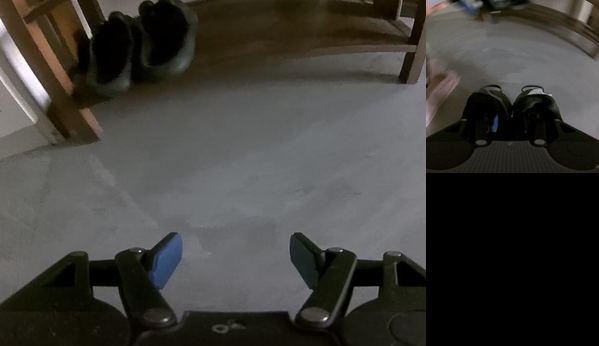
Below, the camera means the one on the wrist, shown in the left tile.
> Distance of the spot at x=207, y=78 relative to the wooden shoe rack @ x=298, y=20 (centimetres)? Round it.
Estimated: 23 centimetres.
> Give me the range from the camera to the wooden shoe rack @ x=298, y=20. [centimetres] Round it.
Its depth is about 44 centimetres.
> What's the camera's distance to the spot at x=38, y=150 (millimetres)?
Maybe 510 millimetres.
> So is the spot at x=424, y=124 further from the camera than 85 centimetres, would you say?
no
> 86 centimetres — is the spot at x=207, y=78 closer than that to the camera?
yes
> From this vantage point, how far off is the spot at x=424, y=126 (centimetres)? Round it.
Close to 37 centimetres.
